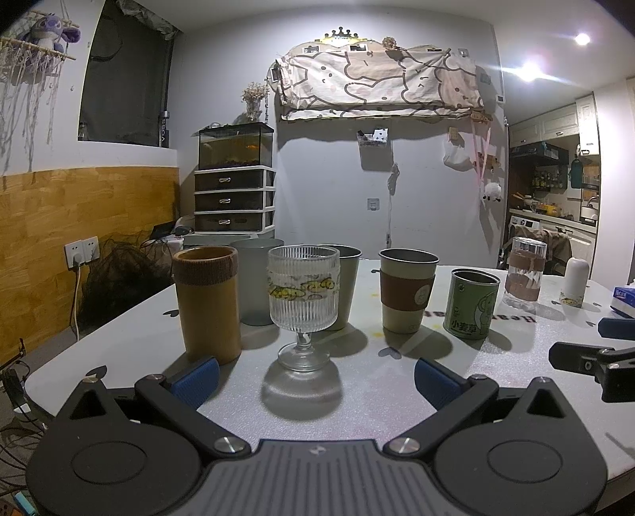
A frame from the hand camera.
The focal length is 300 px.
Query: To get the green tin seen at [472, 304] more centred, should the arm rotate the camera a bit left?
Result: no
Query: Viewing this photo on a small screen that starts at the top and scrolls down, which of the sleeved cup seen at [407, 294] or the fish tank comes into view last?
Result: the sleeved cup
Query: When the frosted tumbler and the sleeved cup seen at [407, 294] are slid together sideways, which edge of the frosted tumbler makes contact, right or left?
Result: right
Query: Someone meant to say 'the right one' of the goblet and the bamboo cup seen at [206, 302], as the camera sees them, but said 'the left one' by mistake. Which did they intend, the goblet or the bamboo cup seen at [206, 302]?
Result: the goblet
Query: Would `dist(the sleeved cup seen at [407, 294]) < dist(the fish tank)` evaluate to true, with dist measured from the camera?
Result: yes
Query: A robot computes the horizontal offset from the goblet to the sleeved cup seen at [407, 294] in image pixels, with x increasing rightward. Is that offset negative or positive?
Result: positive
